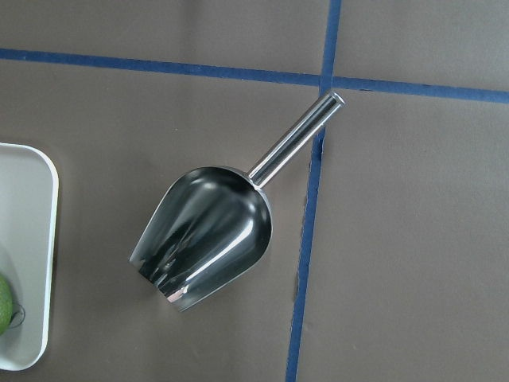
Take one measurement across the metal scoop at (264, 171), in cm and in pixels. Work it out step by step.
True span ≈ 23.5 cm
Edge pixels: (153, 283), (339, 97)
Span in the image = √((339 - 153)² + (283 - 97)²) = 263 px
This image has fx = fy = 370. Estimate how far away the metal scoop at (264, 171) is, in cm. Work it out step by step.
Depth = focal length · true span / span in the image = 370 · 23.5 / 263 = 33.1 cm
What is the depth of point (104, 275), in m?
0.363
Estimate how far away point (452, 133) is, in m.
0.329
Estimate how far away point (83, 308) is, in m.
0.367
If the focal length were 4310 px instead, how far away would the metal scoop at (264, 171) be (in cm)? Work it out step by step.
Depth = focal length · true span / span in the image = 4310 · 23.5 / 263 = 385.1 cm
